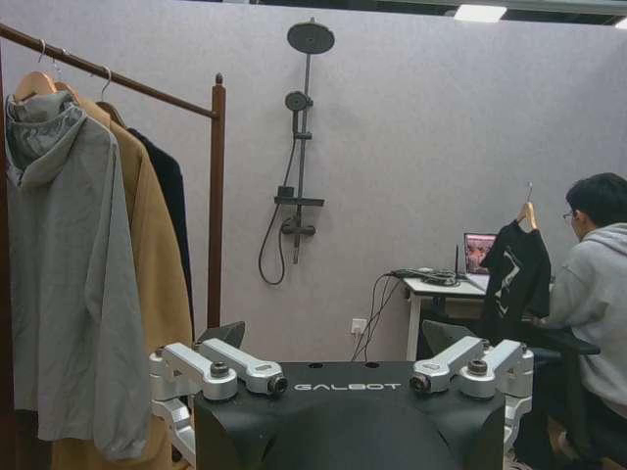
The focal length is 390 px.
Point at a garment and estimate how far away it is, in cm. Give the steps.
Pixel: (81, 364)
Edge pixels: (69, 95), (84, 439)
Span in pixels = √((84 − 69)² + (439 − 95)²) = 344 px
Actual span ≈ 69.2 cm
Depth = focal length × actual span ÷ span in pixels = 390 × 69.2 ÷ 344 = 78.5 cm
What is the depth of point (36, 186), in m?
0.760
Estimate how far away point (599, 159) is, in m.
2.261
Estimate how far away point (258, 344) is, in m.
2.380
